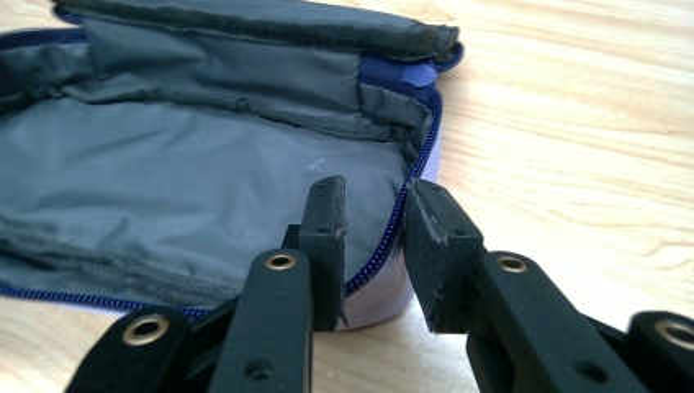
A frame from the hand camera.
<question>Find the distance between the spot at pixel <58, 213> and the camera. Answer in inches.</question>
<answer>Approximately 5.5 inches</answer>
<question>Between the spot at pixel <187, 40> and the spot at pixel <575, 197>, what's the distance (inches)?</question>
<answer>Approximately 7.5 inches</answer>
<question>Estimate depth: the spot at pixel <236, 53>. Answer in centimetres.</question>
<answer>Approximately 16.3 centimetres</answer>
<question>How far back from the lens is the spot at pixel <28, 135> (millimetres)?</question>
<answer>Approximately 171 millimetres</answer>
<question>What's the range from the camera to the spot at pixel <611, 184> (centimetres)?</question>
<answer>Approximately 15.4 centimetres</answer>
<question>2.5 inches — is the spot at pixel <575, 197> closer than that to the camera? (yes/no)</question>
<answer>No</answer>
